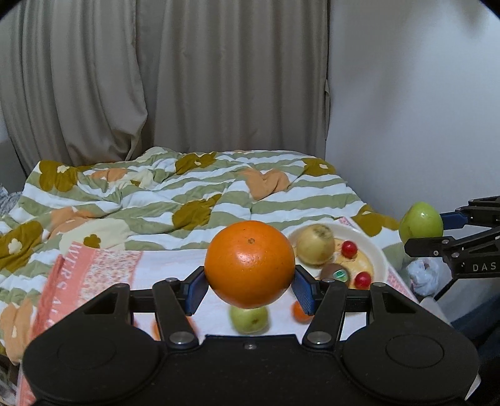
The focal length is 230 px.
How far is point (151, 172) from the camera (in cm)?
105.4
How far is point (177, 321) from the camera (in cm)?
7.1
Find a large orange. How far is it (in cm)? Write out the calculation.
Pixel: (250, 259)
Edges: (208, 247), (291, 281)
Apparent size = sqrt((291 - 208)^2 + (281 - 247)^2) = 90 px
Physical size: about 5.2 cm
Depth = focal length * physical size / apparent size = 230 * 5.2 / 90 = 13.3 cm
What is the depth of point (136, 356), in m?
0.048
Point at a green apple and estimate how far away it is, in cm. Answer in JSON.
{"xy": [247, 320], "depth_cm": 28.0}
